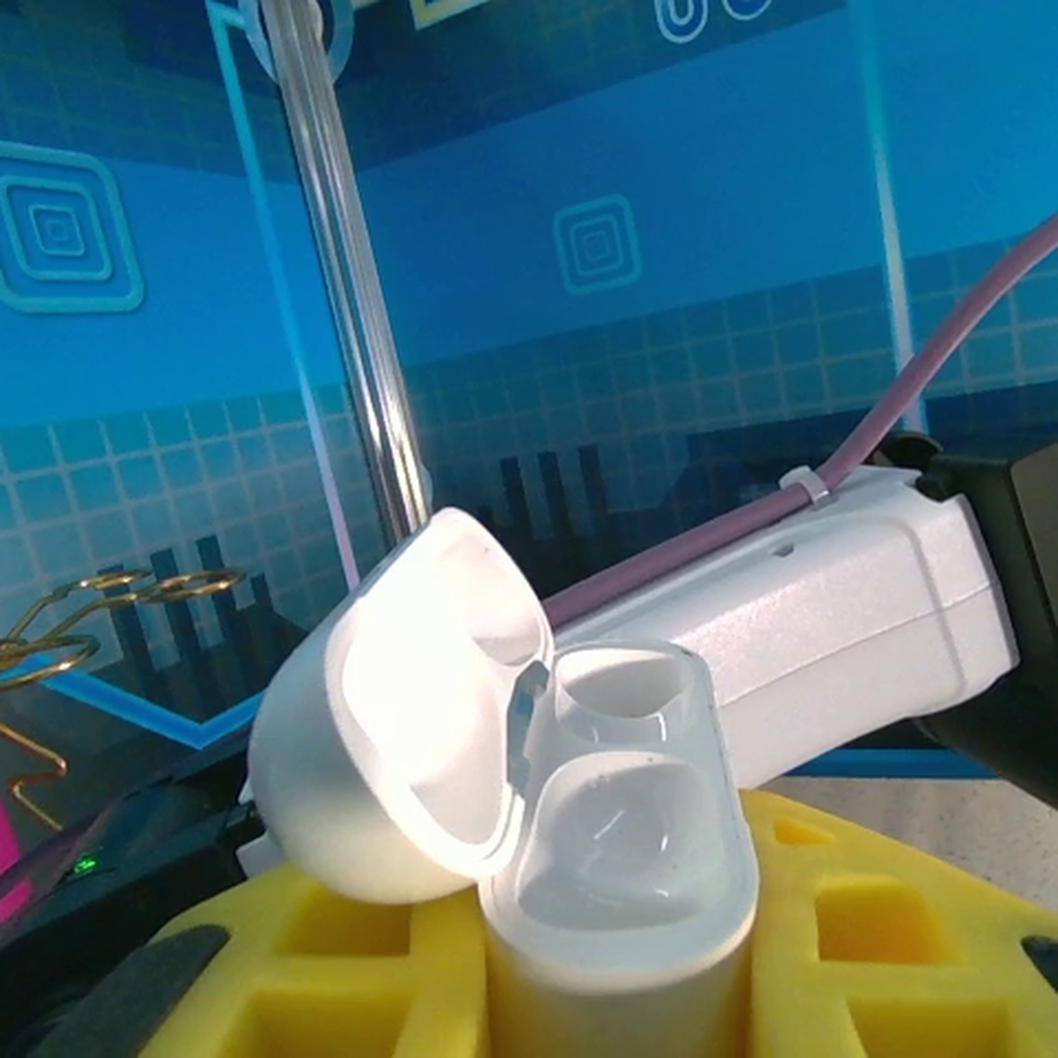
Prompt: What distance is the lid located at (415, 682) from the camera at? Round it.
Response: about 0.08 metres

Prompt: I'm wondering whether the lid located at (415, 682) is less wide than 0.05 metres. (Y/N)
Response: Y

